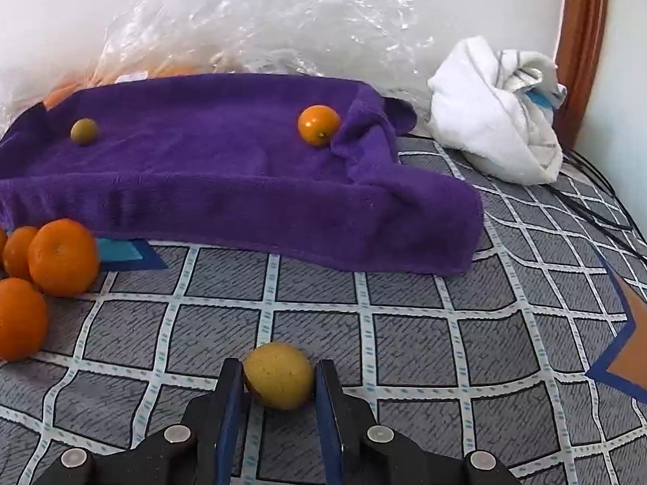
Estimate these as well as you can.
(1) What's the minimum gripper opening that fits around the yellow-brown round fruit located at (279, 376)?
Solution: Around 2.2cm across.
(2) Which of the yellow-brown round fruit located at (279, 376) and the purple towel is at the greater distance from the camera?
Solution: My answer is the purple towel.
